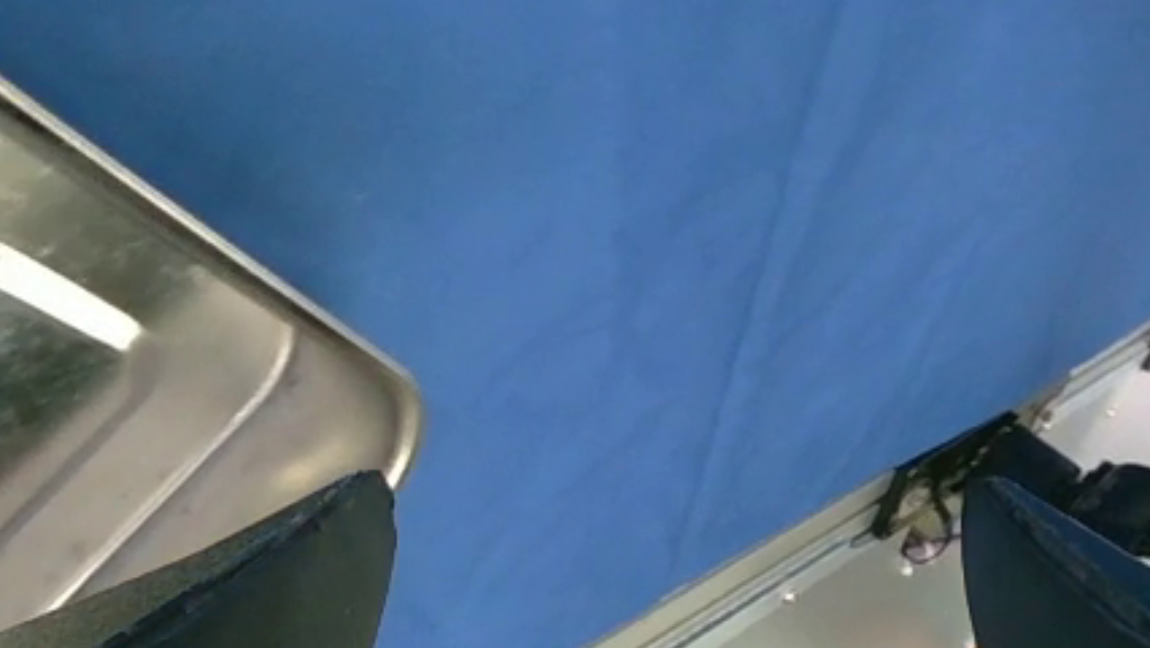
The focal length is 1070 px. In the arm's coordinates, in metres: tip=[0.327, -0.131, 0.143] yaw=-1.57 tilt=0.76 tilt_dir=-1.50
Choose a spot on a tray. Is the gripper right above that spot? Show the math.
Tray: pixel (74, 390)
Where the gripper would land: (264, 115)
Gap right in the image ~ -0.056 m
Gap up in the image ~ -0.041 m
Image right, in the arm's axes = (cos(yaw), sin(yaw)) = (cos(-1.57), sin(-1.57)) = (0.001, -1.000)
Image up, in the arm's axes = (-sin(yaw), cos(yaw)) = (1.000, 0.001)
Move = gap right * image right + gap up * image up = -0.056 * (0.001, -1.000) + (-0.041) * (1.000, 0.001) = (-0.041, 0.056) m
Goal = tip + move = (0.327, -0.131) + (-0.041, 0.056) = (0.286, -0.075) m
Distance to move = sqrt((-0.041)**2 + 0.056**2) = 0.069 m
Lined up (within 0.02 m)? 0.069 >= 0.02, so no
